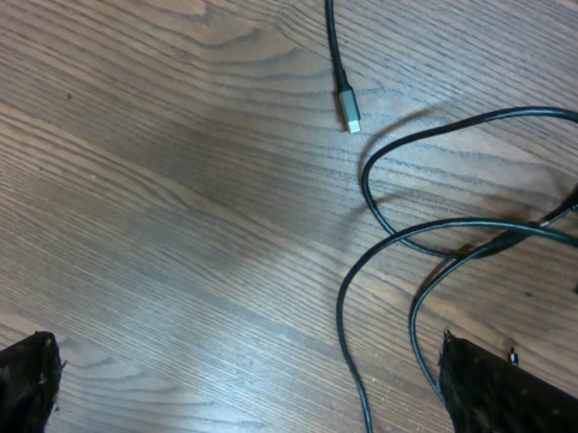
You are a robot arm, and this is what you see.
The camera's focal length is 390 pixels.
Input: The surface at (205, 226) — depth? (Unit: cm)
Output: around 29.4 centimeters
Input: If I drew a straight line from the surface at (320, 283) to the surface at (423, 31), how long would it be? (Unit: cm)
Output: around 19.0 centimeters
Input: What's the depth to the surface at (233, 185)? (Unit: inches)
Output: around 11.3 inches
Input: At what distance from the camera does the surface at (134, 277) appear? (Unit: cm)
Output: around 30.1 centimeters
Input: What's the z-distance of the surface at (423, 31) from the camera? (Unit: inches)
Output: around 10.6 inches
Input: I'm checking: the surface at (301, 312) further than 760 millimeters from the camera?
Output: nope
